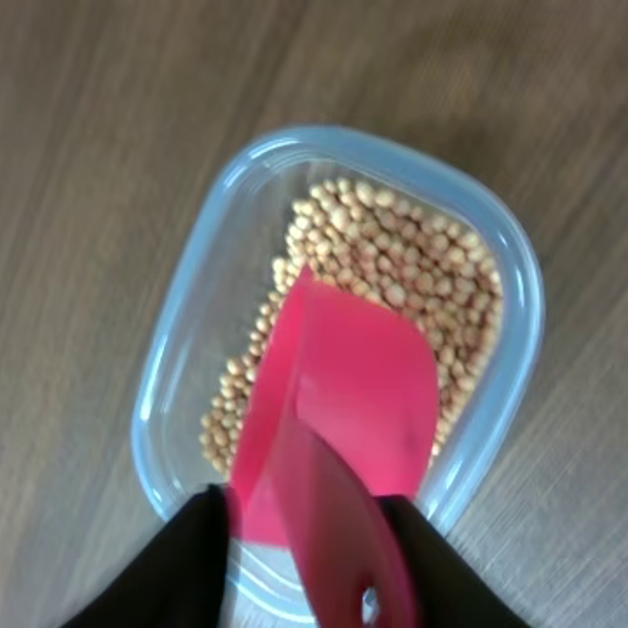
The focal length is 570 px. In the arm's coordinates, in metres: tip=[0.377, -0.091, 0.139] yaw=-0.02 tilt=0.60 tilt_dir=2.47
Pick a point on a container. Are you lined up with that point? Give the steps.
Container: at (300, 156)
Spot straight below the gripper: (418, 426)
Offset right in the image ≈ -0.047 m
Offset up in the image ≈ 0.079 m
Image right, in the arm's axes = (cos(yaw), sin(yaw)) = (cos(-0.02), sin(-0.02)) = (1.000, -0.020)
Image up, in the arm's axes = (-sin(yaw), cos(yaw)) = (0.020, 1.000)
Move = offset right · image right + offset up · image up = -0.047 · (1.000, -0.020) + 0.079 · (0.020, 1.000) = (-0.045, 0.080) m
New position = tip + move = (0.377, -0.091) + (-0.045, 0.080) = (0.332, -0.011) m
Length of the move = √((-0.045)² + 0.080²) = 0.092 m
Lined up (within 0.02 m)? 0.092 ≥ 0.02, so no
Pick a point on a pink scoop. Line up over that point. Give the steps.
Pink scoop: at (348, 381)
Spot straight below the gripper: (418, 426)
Offset right in the image ≈ -0.013 m
Offset up in the image ≈ 0.014 m
Image right, in the arm's axes = (cos(yaw), sin(yaw)) = (cos(-0.02), sin(-0.02)) = (1.000, -0.020)
Image up, in the arm's axes = (-sin(yaw), cos(yaw)) = (0.020, 1.000)
Move = offset right · image right + offset up · image up = -0.013 · (1.000, -0.020) + 0.014 · (0.020, 1.000) = (-0.013, 0.014) m
New position = tip + move = (0.377, -0.091) + (-0.013, 0.014) = (0.364, -0.077) m
Length of the move = √((-0.013)² + 0.014²) = 0.019 m
Lined up already (within 0.02 m)? 0.019 < 0.02, so yes
